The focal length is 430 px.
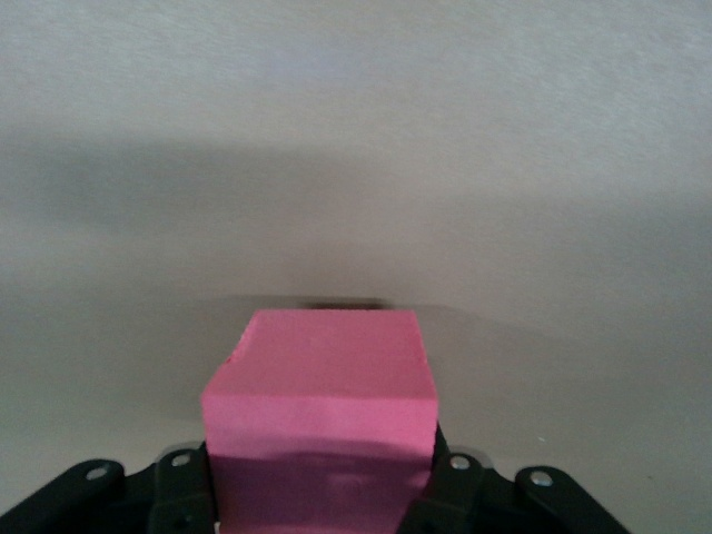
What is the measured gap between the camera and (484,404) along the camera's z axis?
19.5 centimetres

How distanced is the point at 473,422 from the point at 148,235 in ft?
0.542

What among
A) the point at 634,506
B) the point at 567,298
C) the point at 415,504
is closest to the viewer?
the point at 415,504

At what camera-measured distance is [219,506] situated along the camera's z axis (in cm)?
12.3

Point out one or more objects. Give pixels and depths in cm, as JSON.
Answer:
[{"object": "pink block", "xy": [319, 427], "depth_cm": 11.7}]

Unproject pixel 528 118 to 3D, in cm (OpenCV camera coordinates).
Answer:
(6.1, -5.5, 15.4)

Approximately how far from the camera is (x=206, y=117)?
0.528 ft

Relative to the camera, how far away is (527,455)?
7.98 inches

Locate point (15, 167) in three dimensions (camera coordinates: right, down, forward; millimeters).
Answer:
(-139, -42, 172)

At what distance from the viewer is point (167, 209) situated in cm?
17.4

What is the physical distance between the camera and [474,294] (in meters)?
0.178

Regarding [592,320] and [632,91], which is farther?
[592,320]

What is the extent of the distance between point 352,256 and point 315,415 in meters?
0.075

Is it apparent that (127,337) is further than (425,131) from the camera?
Yes

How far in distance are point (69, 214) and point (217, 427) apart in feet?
0.402

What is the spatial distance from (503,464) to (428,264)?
0.108 metres

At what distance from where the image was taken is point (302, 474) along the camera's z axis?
12.1 centimetres

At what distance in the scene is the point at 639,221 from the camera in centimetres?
16.4
